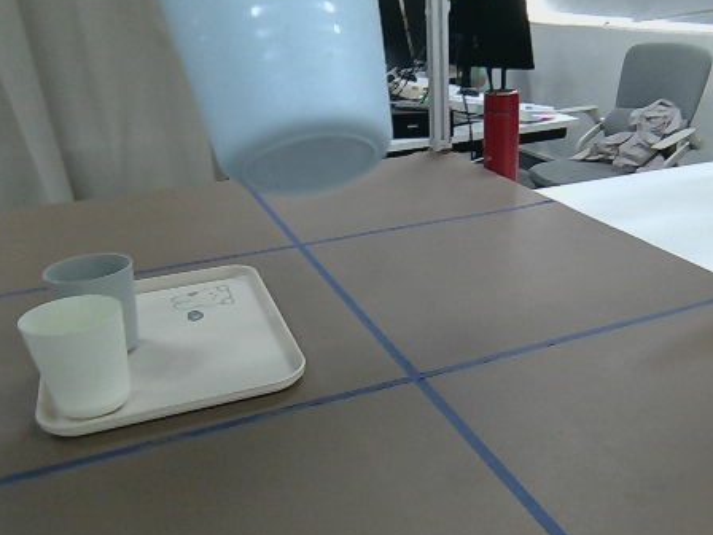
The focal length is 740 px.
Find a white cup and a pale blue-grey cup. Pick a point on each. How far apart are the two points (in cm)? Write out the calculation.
White cup: pixel (75, 341), depth: about 57.6 cm
Pale blue-grey cup: pixel (93, 273), depth: about 74.1 cm
Offset across the image: about 9.9 cm
Depth offset = 74.1 - 57.6 = 16.5 cm
Total distance = sqrt(offset across the image^2 + depth offset^2) = sqrt(9.9^2 + 16.5^2) = 19.2 cm
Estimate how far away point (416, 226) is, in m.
1.161
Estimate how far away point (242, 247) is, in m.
1.086
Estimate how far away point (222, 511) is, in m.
0.519
